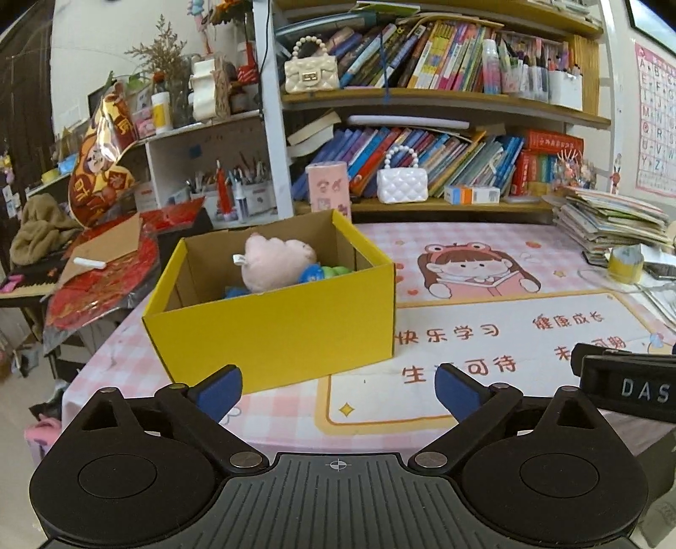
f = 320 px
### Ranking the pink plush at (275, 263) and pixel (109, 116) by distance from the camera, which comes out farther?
pixel (109, 116)

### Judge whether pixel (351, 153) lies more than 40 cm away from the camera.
Yes.

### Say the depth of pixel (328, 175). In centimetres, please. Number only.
59.2

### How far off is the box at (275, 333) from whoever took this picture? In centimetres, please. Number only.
28.1

